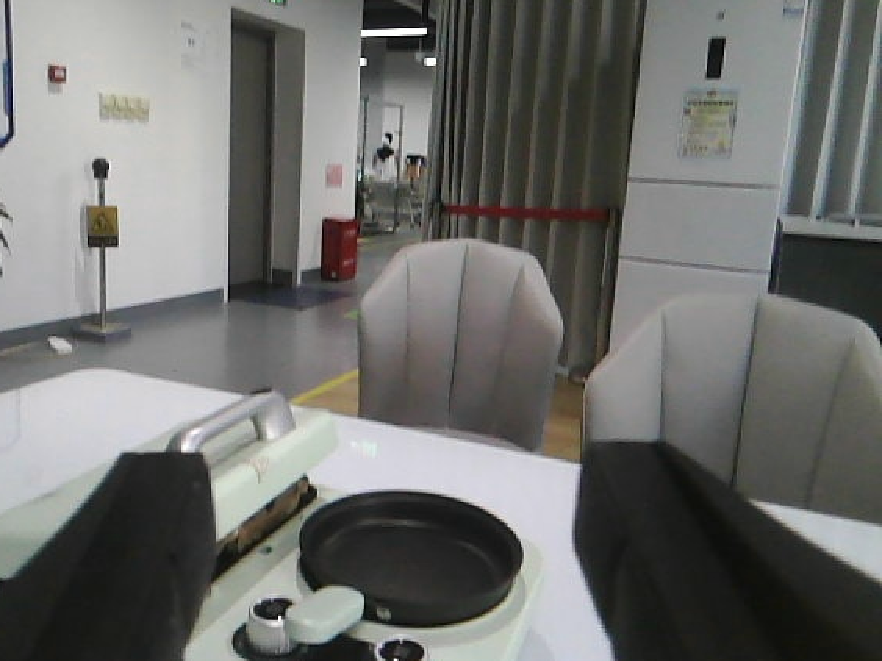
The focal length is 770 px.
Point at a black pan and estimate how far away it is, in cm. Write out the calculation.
Position in the image: (432, 560)
Endpoints: (301, 558), (521, 558)
Span in pixels = 521 - 301 = 220 px
Actual span ≈ 15.4 cm
Depth = focal length · actual span / span in pixels = 770 · 15.4 / 220 = 53.9 cm
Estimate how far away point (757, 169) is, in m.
2.86
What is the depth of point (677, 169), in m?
3.00
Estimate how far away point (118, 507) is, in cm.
9.0
